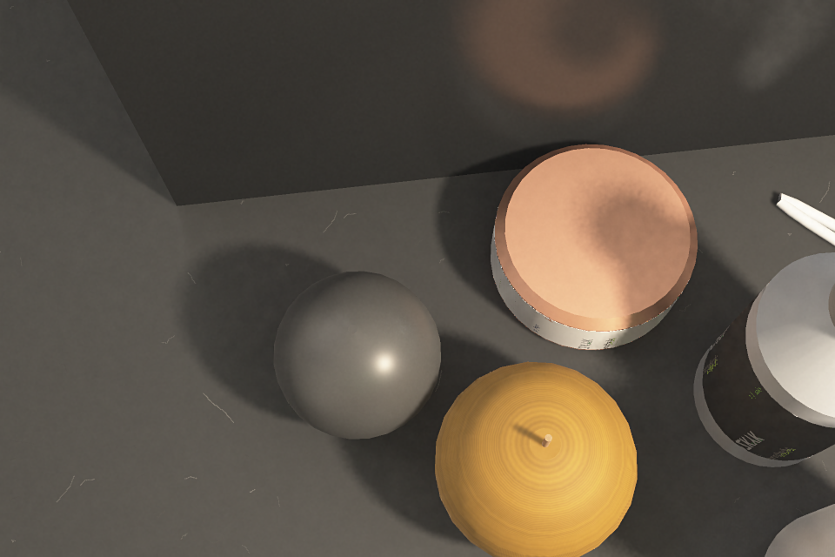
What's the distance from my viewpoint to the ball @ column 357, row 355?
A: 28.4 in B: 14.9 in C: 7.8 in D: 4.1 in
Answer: B
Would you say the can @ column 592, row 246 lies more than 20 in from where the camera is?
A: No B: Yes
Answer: A
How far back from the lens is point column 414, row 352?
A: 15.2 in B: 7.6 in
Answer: A
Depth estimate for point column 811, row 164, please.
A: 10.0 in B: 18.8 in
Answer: B
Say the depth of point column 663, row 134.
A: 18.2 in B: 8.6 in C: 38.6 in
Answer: A
